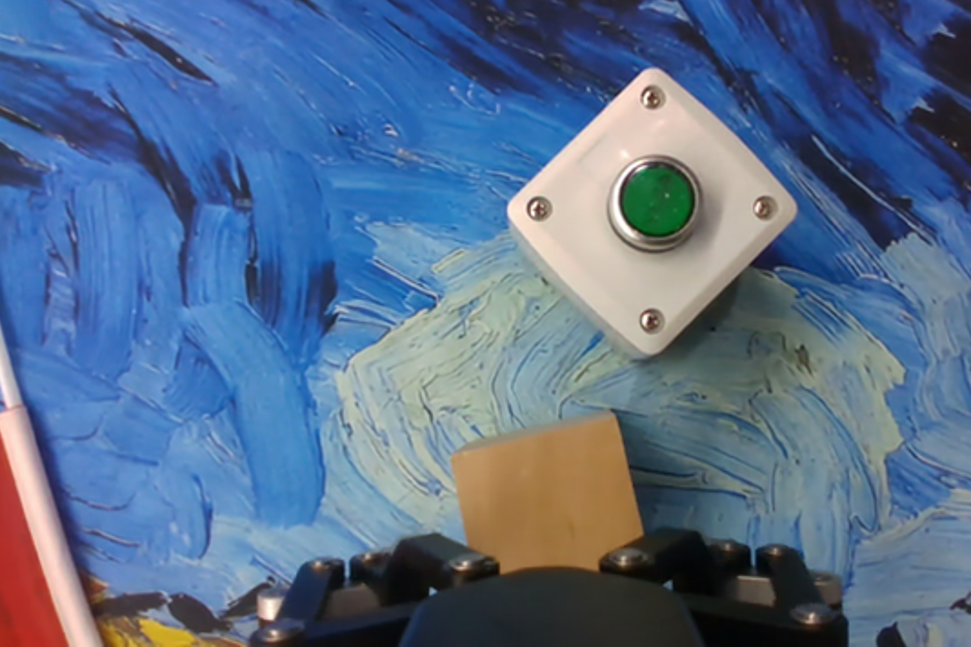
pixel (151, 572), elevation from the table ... 0.0cm.
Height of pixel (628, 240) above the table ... 7.8cm.
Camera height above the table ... 33.3cm.
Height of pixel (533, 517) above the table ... 6.1cm.
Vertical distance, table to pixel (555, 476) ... 6.0cm.
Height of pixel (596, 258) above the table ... 7.2cm.
